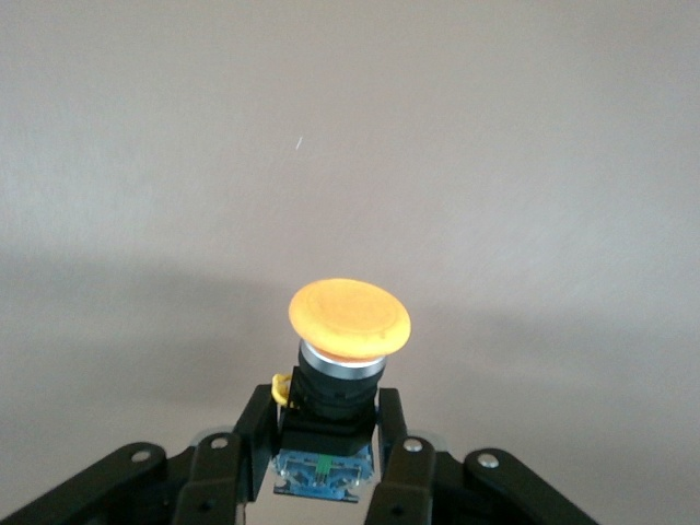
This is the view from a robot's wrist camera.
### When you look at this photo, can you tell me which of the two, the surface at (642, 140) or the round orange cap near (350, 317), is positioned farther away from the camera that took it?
The surface at (642, 140).

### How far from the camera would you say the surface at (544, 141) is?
~0.288 metres.

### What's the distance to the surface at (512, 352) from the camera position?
~0.291 metres.

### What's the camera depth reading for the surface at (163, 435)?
~0.276 metres.

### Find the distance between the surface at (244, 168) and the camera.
~0.276 metres.

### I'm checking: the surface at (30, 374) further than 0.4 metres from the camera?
No.

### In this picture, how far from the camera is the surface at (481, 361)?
~0.290 metres.

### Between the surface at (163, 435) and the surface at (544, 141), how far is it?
~0.322 metres.

